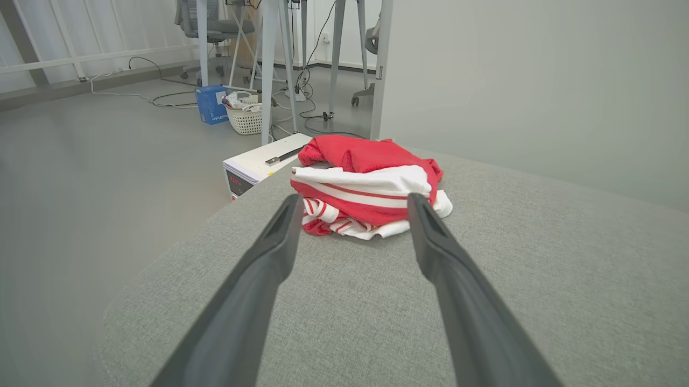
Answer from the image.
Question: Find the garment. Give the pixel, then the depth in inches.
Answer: (x=368, y=183), 10.4 inches

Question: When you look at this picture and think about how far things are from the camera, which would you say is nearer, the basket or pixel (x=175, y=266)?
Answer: pixel (x=175, y=266)

